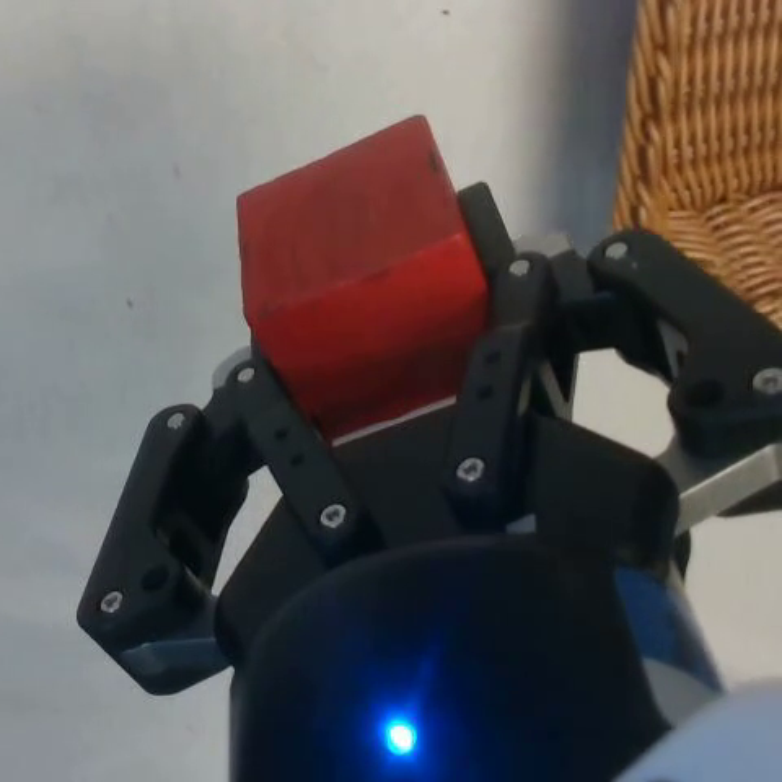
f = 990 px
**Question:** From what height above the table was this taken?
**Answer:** 369 mm

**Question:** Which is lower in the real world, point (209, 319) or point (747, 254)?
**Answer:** Point (209, 319)

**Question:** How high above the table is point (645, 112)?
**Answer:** 60 mm

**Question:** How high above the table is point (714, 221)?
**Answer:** 20 mm

